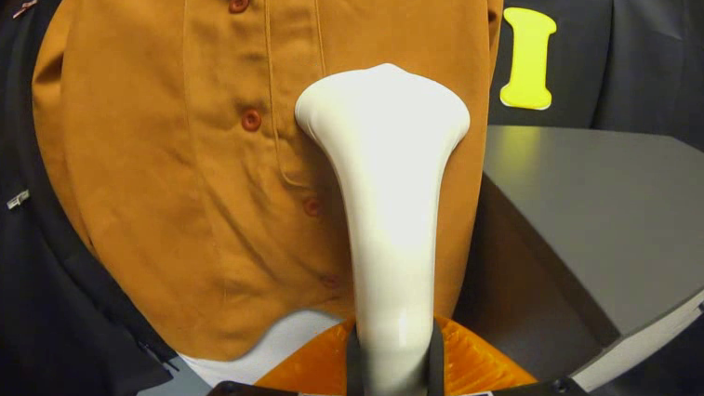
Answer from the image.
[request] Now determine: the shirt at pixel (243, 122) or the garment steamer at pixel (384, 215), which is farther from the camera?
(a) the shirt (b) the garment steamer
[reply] (a) the shirt
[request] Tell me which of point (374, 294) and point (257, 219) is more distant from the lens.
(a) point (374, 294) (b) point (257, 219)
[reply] (b) point (257, 219)
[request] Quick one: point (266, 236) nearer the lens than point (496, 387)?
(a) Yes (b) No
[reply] (b) No
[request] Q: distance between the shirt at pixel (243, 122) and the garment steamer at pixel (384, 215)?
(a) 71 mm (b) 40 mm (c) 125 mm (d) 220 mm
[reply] (c) 125 mm
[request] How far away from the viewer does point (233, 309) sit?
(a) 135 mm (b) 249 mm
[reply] (b) 249 mm
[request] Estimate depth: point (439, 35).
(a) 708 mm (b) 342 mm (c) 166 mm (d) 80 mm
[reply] (c) 166 mm
